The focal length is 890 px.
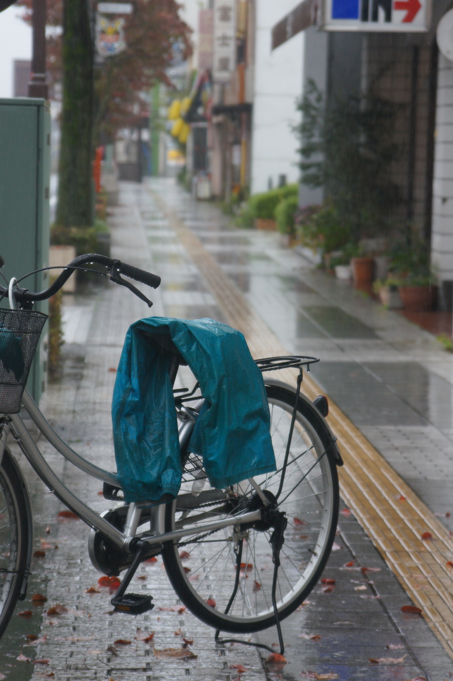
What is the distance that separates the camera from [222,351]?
3.13 m

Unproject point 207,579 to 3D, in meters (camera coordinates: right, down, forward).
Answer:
(-0.09, 1.09, 4.05)

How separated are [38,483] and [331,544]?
2174 millimetres

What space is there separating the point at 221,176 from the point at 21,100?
3662 centimetres

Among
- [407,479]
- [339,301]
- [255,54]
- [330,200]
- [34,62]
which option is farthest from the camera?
[255,54]

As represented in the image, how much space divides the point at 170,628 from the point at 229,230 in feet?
73.0

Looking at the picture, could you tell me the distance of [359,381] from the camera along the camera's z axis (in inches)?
326

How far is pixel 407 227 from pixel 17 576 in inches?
437

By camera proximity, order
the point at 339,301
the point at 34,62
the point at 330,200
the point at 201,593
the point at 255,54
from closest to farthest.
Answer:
the point at 201,593, the point at 34,62, the point at 339,301, the point at 330,200, the point at 255,54

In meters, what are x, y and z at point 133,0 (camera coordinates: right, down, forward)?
(-1.96, -7.14, 18.73)

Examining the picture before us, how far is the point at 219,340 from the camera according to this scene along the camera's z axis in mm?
3141

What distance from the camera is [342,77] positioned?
1759 centimetres

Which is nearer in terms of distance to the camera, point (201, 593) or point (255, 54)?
point (201, 593)

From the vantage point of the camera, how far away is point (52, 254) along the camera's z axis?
1354 centimetres

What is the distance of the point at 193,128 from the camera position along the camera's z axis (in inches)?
2202

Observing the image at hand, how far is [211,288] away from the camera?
13953 millimetres

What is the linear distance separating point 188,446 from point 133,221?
2445cm

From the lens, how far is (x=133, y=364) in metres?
3.08

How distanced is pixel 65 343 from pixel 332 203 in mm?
8123

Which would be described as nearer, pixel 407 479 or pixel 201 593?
pixel 201 593

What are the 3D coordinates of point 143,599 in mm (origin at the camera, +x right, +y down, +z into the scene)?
(-292, 909, 3123)

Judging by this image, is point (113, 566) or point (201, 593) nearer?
point (113, 566)

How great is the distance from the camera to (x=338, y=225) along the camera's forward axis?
15.9 m
